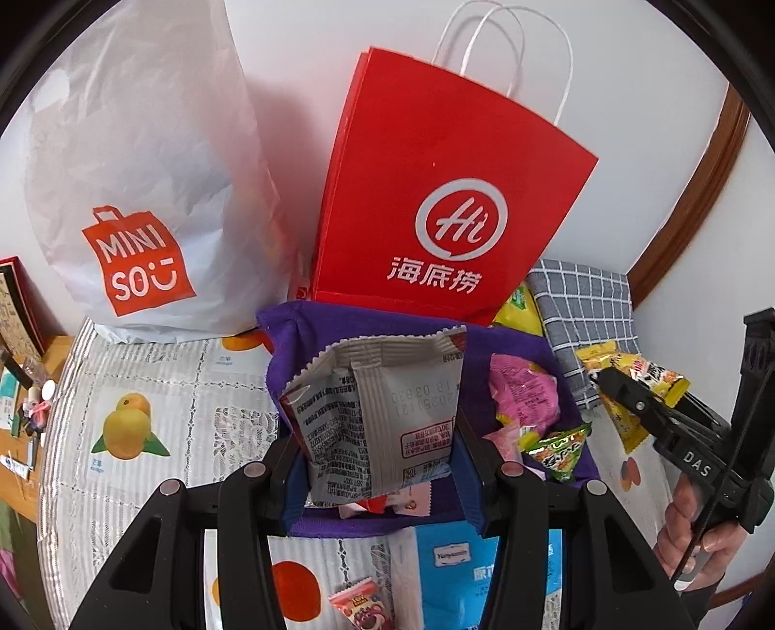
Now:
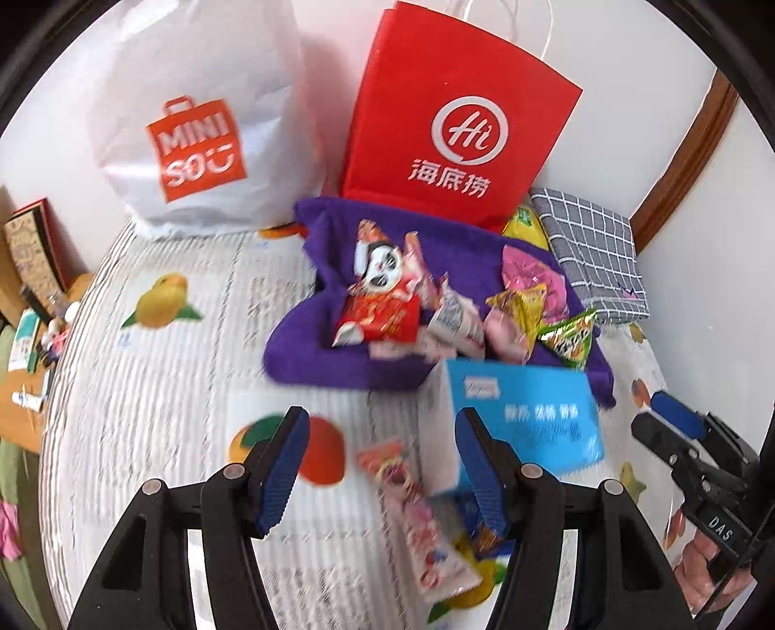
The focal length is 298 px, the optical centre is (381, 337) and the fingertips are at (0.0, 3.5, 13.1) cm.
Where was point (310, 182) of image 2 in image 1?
[274, 282]
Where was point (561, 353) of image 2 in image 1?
[549, 465]
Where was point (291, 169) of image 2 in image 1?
[248, 275]
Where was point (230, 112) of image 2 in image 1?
[162, 224]
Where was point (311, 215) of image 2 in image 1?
[275, 328]
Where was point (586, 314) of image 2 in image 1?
[579, 428]
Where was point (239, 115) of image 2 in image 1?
[173, 228]
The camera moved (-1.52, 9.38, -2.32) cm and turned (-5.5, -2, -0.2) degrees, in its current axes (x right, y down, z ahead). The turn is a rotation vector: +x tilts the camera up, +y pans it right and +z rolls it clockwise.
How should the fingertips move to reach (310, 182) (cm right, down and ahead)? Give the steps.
Same point in image 1: (274, 282)
Lens distortion: too large to triangulate
Estimated depth ≈ 28.4 cm
Right of the camera ≈ -7.7 cm
Down from the camera ≈ -16.7 cm
From the fingertips = (right, down, depth) - fingertips = (-7.7, -16.7, 28.4) - (0.0, 3.5, 13.1) = (-7.7, -20.2, 15.3) cm
Between the fingers? no
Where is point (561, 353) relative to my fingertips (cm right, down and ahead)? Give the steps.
Same point in image 1: (549, 465)
Lens distortion: too large to triangulate
Estimated depth ≈ 28.0 cm
Right of the camera ≈ 19.4 cm
Down from the camera ≈ 1.7 cm
From the fingertips = (right, down, depth) - fingertips = (19.4, 1.7, 28.0) - (0.0, 3.5, 13.1) = (19.4, -1.8, 14.9) cm
Between the fingers? no
